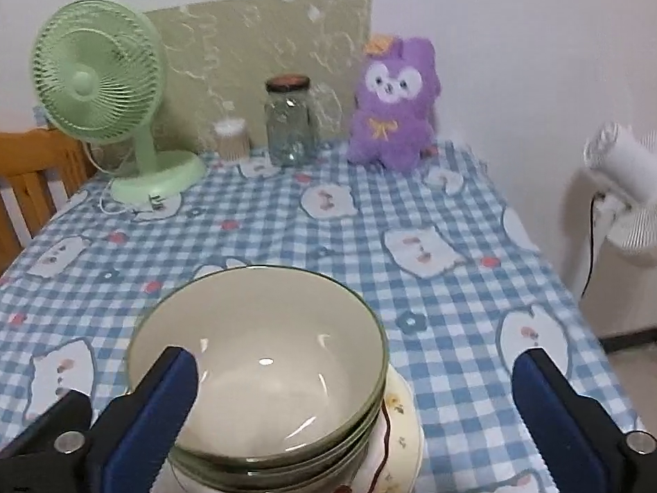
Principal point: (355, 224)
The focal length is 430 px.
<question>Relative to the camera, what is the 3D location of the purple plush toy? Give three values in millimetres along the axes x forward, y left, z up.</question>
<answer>(628, -67, 225)</answer>
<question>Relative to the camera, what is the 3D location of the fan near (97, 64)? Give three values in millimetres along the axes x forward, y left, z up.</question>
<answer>(444, 328, 219)</answer>
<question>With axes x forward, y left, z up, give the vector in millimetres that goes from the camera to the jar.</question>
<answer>(633, 98, 182)</answer>
